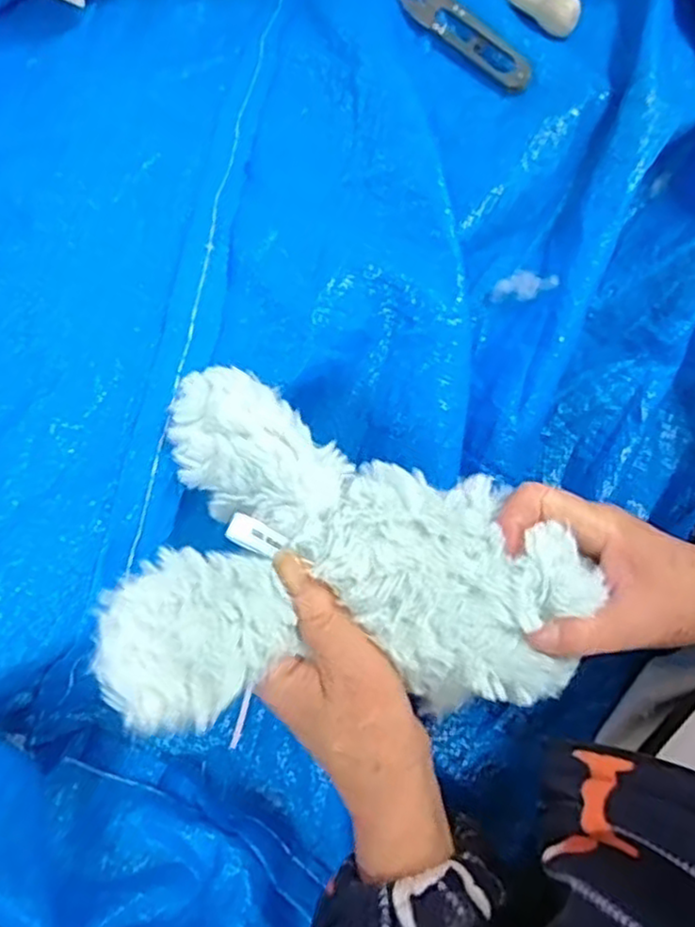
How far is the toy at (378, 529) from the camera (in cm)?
28.9
